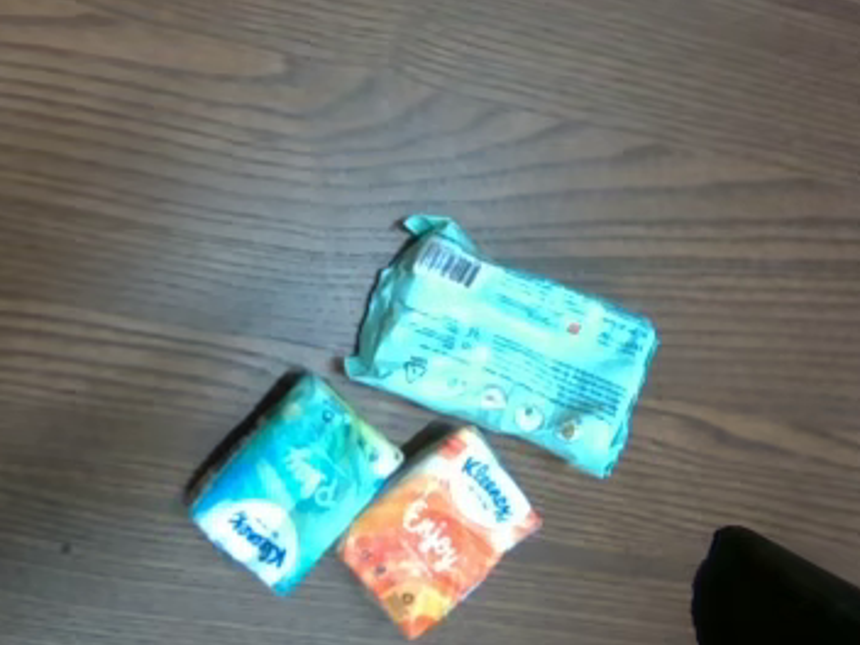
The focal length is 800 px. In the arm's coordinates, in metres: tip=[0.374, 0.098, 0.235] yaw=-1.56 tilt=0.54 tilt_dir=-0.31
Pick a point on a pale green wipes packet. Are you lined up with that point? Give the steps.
Pale green wipes packet: at (497, 348)
Going straight down, the gripper lands at: (205, 391)
Offset right in the image ≈ 0.118 m
Offset up in the image ≈ 0.019 m
Image right, in the arm's axes = (cos(yaw), sin(yaw)) = (cos(-1.56), sin(-1.56)) = (0.011, -1.000)
Image up, in the arm's axes = (-sin(yaw), cos(yaw)) = (1.000, 0.011)
Move = offset right × image right + offset up × image up = 0.118 × (0.011, -1.000) + 0.019 × (1.000, 0.011) = (0.020, -0.118) m
Goal = tip + move = (0.374, 0.098) + (0.020, -0.118) = (0.394, -0.020) m
Length of the move = √(0.020² + (-0.118)²) = 0.120 m
Lined up (within 0.02 m)? 0.120 ≥ 0.02, so no
